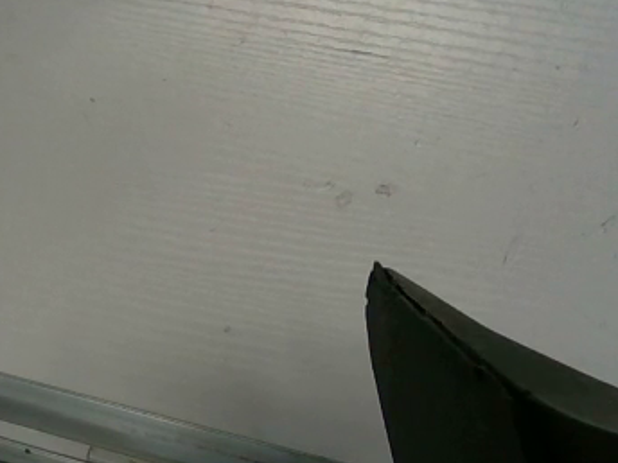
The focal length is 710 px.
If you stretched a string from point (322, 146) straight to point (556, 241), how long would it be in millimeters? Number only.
90
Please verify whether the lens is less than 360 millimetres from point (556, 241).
Yes.
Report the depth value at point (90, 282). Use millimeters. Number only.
279
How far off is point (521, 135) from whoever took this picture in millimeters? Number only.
265
